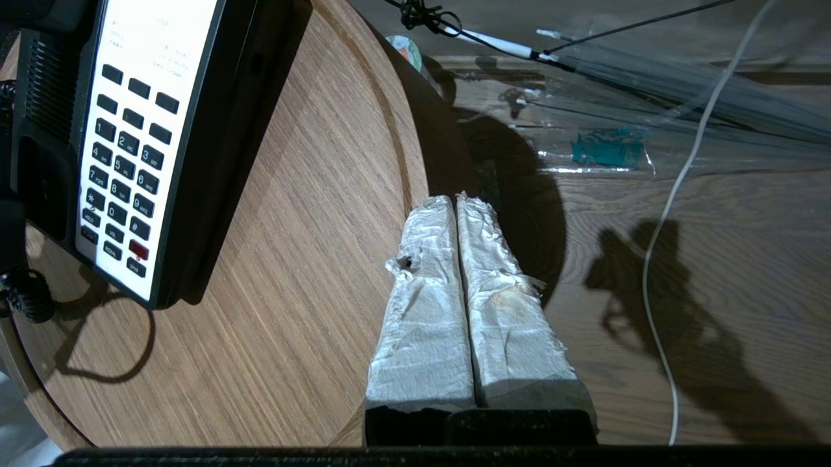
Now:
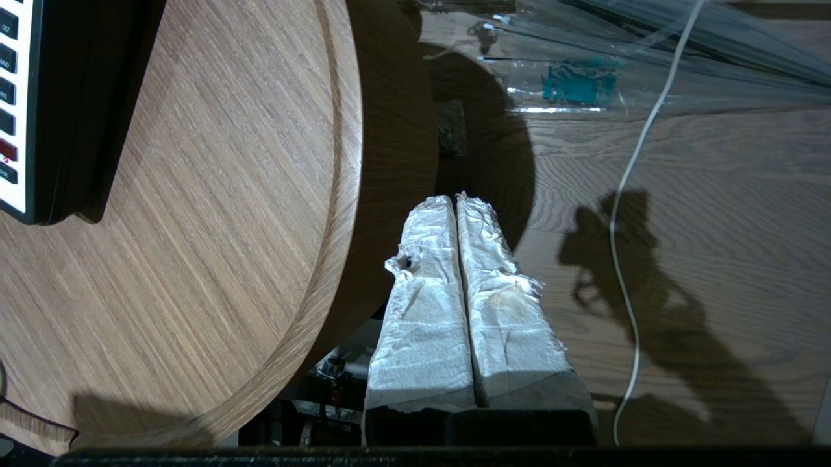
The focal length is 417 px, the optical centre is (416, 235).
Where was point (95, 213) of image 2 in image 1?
[196, 296]
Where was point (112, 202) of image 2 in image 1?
[211, 287]
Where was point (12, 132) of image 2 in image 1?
[146, 238]
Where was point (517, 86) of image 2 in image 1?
[547, 149]
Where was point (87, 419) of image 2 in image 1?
out of view
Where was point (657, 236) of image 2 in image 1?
[691, 291]
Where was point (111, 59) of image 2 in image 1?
[223, 176]
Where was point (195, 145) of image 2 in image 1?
[285, 244]
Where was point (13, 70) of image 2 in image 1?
[154, 192]
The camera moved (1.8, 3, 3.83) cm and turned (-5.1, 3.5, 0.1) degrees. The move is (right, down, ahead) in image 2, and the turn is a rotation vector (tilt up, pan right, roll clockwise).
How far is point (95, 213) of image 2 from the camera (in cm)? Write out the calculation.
Same point in image 1: (196, 296)
Lens distortion: small
With the camera's turn undone = (196, 296) rotated by (5.1, -3.5, -0.1) degrees = (165, 260)
Parallax in x = 165 - 95 = 70 px
Pixels from centre = 165 - 416 = -251 px
Depth = (focal length · move right - pixels from centre · move ahead) / parallax = (417 · 1.8 - (-251) · 3.83) / 70 = (750.6 - (-961.33)) / 70 = 1711.93 / 70 = 24.5 cm
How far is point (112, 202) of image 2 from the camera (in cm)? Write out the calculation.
Same point in image 1: (211, 287)
Lens distortion: small
With the camera's turn undone = (211, 287) rotated by (5.1, -3.5, -0.1) degrees = (180, 251)
Parallax in x = 180 - 112 = 68 px
Pixels from centre = 180 - 416 = -236 px
Depth = (focal length · move right - pixels from centre · move ahead) / parallax = (417 · 1.8 - (-236) · 3.83) / 68 = (750.6 - (-903.88)) / 68 = 1654.48 / 68 = 24.3 cm
